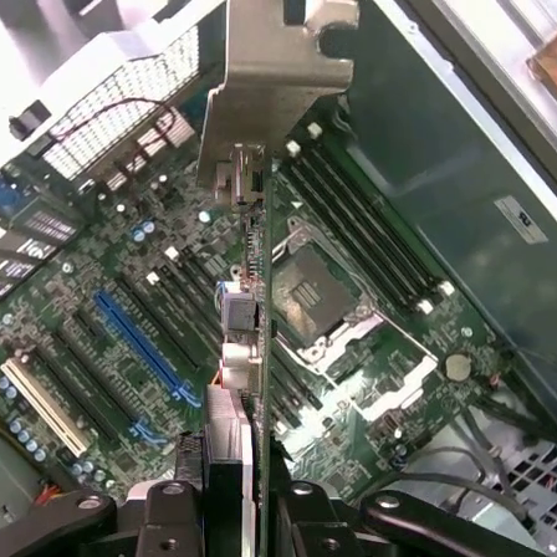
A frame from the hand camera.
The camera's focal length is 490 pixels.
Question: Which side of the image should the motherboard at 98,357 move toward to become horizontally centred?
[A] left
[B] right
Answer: B

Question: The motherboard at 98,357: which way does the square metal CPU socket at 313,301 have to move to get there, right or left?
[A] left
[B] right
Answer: A

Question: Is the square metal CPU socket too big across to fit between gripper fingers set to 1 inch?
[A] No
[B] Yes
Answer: B

